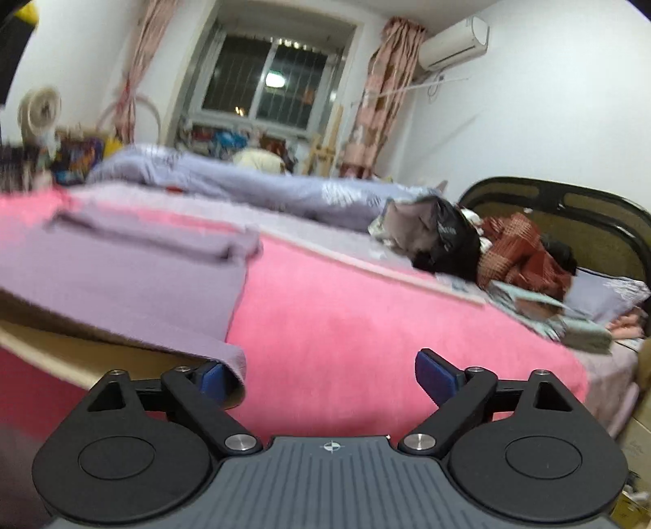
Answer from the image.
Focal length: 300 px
**Work out how far pixel x=413, y=68 is from the camera's viewpoint. Measure in m.**
2.26

**Report the depth value at pixel x=206, y=71. Measure in m.**
2.55

**Tell me the distance between the camera and pixel x=178, y=183. Measure in m.**
1.05

**Pixel x=202, y=380 — depth? Measure in m.**
0.09

**Estimate the camera's range to pixel x=317, y=29. Measure in m.**
2.38

**Could you estimate how far pixel x=551, y=215 is from the camera? Measure in m.**
1.15

